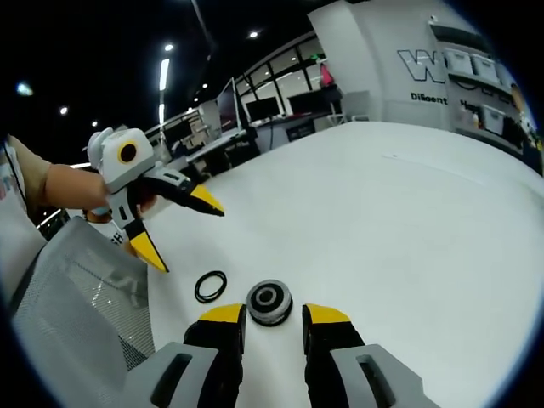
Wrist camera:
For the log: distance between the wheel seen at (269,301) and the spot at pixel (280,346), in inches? That's roughly 1.7 in.
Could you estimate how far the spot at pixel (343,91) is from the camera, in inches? 70.5 in from the camera.
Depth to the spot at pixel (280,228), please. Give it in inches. 10.3 in from the camera.
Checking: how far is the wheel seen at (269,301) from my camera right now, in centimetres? Roughly 14.6 cm from the viewpoint.
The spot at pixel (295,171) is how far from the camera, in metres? Roughly 0.435 m.
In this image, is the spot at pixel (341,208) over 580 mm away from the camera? No
